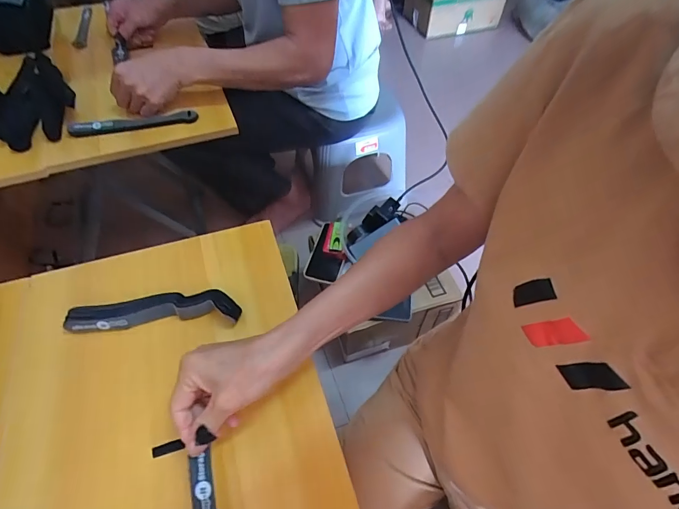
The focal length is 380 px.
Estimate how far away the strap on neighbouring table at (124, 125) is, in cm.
63.8
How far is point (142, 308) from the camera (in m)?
0.42
